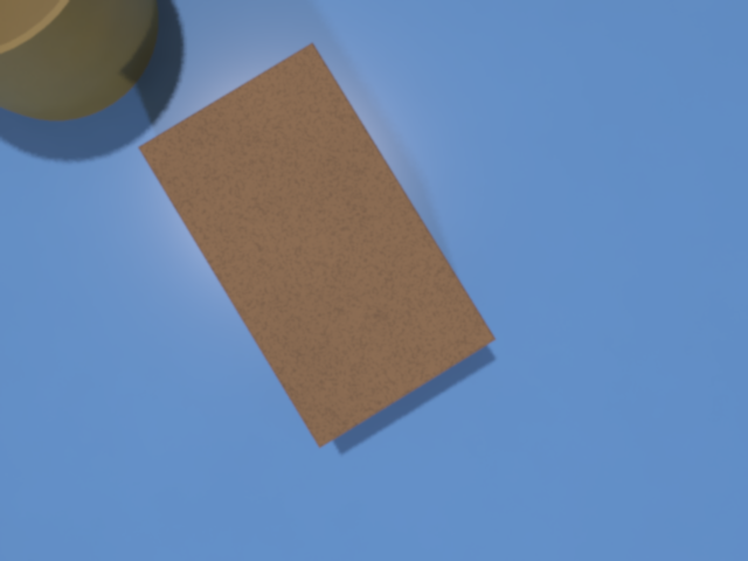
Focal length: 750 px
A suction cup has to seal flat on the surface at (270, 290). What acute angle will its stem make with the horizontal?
around 90 degrees
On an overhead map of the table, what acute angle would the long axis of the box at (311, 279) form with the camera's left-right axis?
around 59 degrees
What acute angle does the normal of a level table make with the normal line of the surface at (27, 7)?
around 0 degrees
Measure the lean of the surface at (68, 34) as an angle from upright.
around 0 degrees
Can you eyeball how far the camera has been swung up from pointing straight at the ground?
around 3 degrees
